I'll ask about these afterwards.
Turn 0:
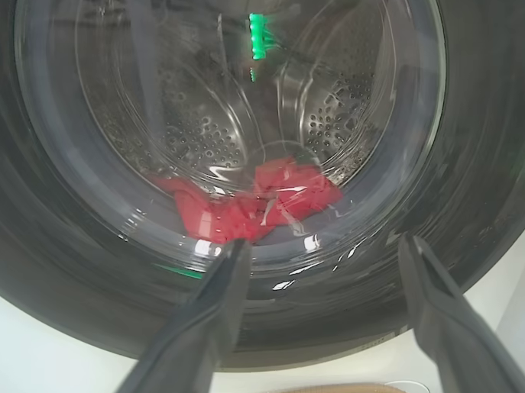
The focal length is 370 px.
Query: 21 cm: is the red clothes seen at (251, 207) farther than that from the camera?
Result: yes
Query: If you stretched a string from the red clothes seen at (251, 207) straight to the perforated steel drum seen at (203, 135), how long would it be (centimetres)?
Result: 8.6
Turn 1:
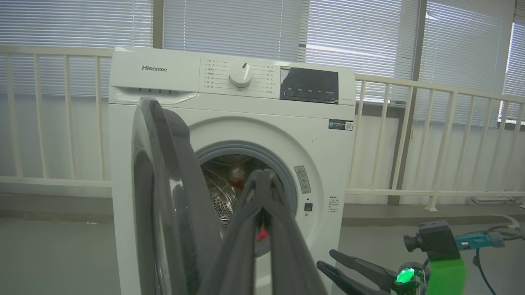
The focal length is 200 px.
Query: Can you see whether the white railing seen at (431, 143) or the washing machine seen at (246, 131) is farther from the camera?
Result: white railing
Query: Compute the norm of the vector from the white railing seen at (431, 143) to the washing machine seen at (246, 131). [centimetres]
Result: 165.6
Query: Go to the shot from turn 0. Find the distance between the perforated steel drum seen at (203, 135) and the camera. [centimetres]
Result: 38.5
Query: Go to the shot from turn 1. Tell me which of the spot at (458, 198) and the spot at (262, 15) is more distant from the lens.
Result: spot at (458, 198)
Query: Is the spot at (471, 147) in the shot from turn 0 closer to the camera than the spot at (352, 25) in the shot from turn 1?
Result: yes
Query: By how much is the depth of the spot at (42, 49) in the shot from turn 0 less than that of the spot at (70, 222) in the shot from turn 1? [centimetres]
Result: 91.0
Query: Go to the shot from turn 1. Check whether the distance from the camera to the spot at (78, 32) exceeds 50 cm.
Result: yes
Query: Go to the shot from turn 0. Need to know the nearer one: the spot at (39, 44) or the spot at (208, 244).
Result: spot at (39, 44)
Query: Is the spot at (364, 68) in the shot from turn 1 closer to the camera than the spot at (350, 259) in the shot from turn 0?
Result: no
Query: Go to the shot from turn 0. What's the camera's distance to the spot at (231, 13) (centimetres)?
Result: 30.7
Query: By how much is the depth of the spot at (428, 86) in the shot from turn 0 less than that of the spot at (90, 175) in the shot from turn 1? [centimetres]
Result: 96.6
